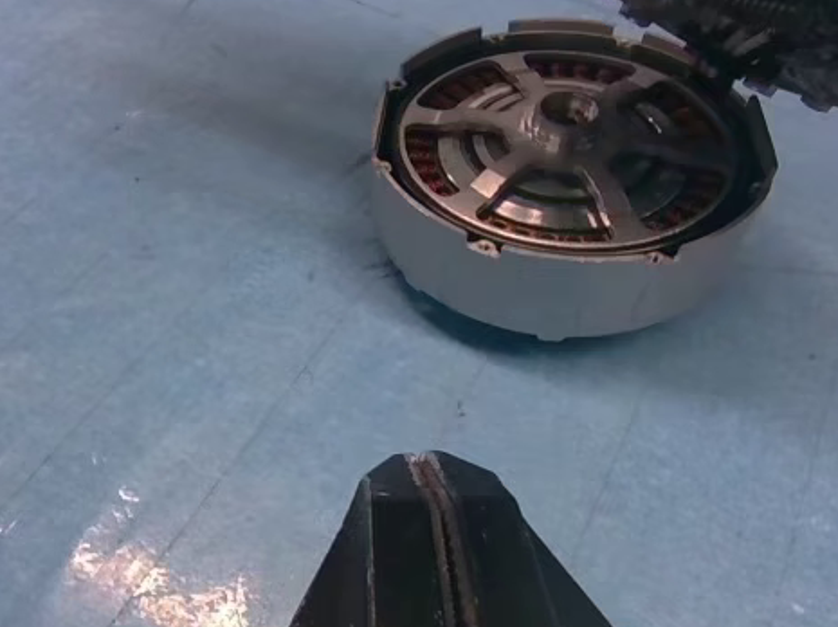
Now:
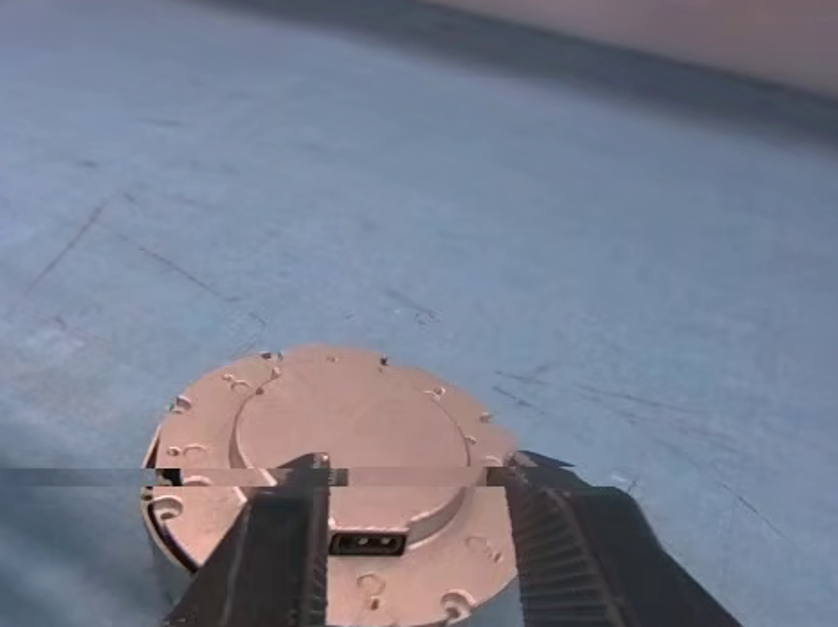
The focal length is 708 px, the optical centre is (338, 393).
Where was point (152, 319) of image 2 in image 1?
[315, 40]
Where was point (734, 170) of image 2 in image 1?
out of view
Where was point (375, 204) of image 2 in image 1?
out of view
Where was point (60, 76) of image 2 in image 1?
out of view
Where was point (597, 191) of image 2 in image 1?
out of view
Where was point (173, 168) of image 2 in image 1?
out of view
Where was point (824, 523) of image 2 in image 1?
out of view
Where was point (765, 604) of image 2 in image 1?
out of view
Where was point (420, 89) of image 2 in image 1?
out of view
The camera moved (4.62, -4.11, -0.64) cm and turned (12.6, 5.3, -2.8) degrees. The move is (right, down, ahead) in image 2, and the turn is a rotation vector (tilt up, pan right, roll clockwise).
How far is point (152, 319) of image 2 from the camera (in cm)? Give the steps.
In image 1: (315, 40)
Lens distortion: small
Corrected for the turn = (315, 40) rotated by (-12.6, -5.3, 2.8) degrees = (266, 214)
Disparity in x = 266 − 152 = 114 px
Pixels from centre = 266 − 338 = -72 px
Depth = (focal length × move right − pixels from centre × move ahead) / disparity = (708 × 4.62 − (-72) × (-0.64)) / 114 = (3270.96 − 46.08) / 114 = 3224.88 / 114 = 28.3 cm
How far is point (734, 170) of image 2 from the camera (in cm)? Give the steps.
In image 1: out of view, so can't triangulate
Depth by eye ≈ 41.6 cm
